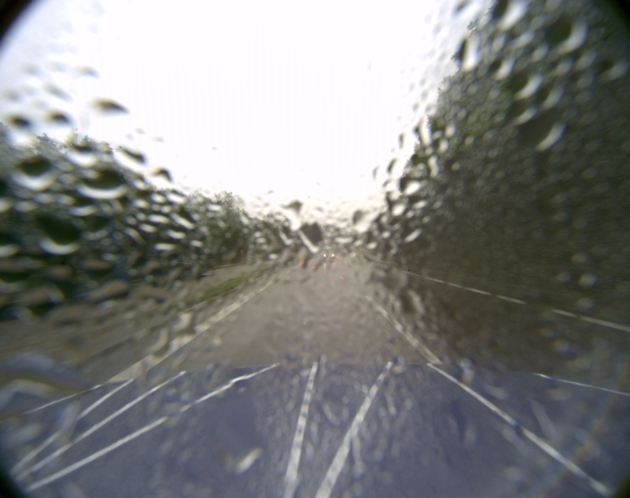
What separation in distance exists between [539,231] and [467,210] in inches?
188

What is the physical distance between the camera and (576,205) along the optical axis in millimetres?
6669

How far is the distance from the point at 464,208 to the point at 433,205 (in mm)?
4570

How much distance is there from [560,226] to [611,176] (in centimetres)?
161

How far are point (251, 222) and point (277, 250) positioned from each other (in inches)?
785

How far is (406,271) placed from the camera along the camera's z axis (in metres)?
16.3

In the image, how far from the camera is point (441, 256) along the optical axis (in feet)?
44.4

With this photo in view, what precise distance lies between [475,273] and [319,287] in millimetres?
7188

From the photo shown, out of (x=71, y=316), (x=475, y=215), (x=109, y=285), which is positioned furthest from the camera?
(x=475, y=215)

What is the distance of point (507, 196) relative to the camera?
31.0 ft

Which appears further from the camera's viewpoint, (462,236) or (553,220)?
(462,236)

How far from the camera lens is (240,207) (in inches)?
2032

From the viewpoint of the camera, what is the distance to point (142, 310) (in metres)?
6.73

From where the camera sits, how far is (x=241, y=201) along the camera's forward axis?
52.2 meters

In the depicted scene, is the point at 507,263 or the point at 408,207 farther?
the point at 408,207

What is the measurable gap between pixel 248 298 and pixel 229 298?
0.65 metres

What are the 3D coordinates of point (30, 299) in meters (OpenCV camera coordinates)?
(-8.02, 1.35, 6.22)

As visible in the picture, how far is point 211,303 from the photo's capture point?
264 inches

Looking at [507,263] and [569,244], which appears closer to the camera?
[569,244]

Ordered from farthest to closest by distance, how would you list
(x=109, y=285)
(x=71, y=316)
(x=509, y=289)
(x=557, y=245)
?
(x=109, y=285) > (x=509, y=289) > (x=557, y=245) > (x=71, y=316)

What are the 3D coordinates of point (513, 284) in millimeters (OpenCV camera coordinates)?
(7248, 1212, 8115)

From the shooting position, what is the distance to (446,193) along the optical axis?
593 inches

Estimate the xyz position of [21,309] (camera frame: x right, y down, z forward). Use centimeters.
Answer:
(-771, 152, 579)
